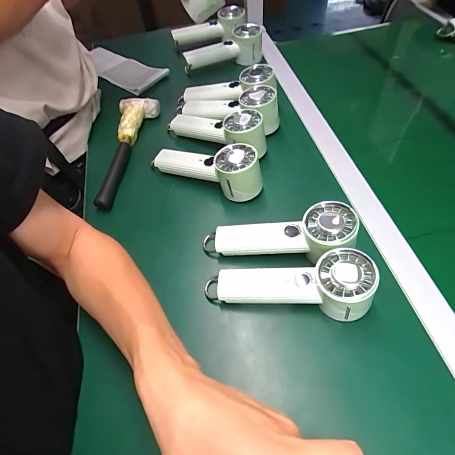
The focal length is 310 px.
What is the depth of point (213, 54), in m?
0.632
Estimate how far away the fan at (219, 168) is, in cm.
48.9
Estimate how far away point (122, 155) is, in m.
0.520
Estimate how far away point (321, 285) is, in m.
0.344
